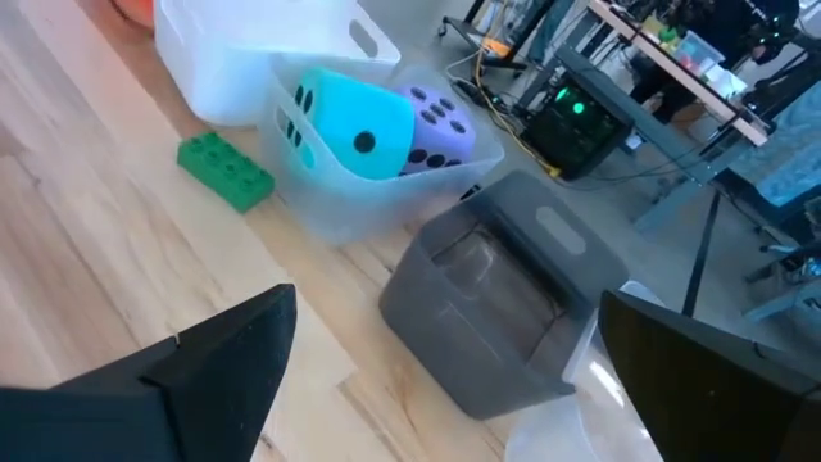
### If the arm is centered on the teal die at (361, 116) and needs to be centered on the green brick at (209, 158), does it move right or left in the camera view?
left

### Trimming the picture from its right side, which would disappear sooner: the teal die at (361, 116) or the green brick at (209, 158)?
the teal die

### After exchanging the two side halves of this picture, would the right half contain the part of the white bin at (221, 37)?
yes

